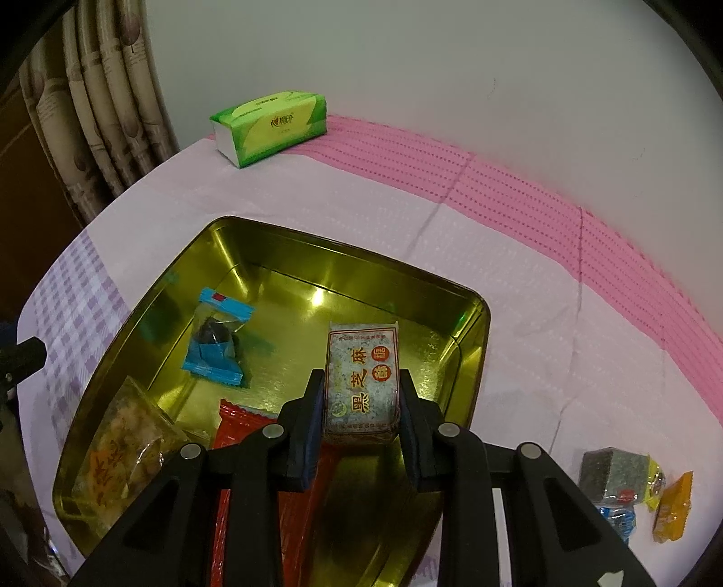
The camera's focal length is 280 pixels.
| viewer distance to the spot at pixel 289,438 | 76 mm |
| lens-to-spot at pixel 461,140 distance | 308 mm |
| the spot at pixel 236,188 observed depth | 262 mm |
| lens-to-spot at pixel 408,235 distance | 221 mm |
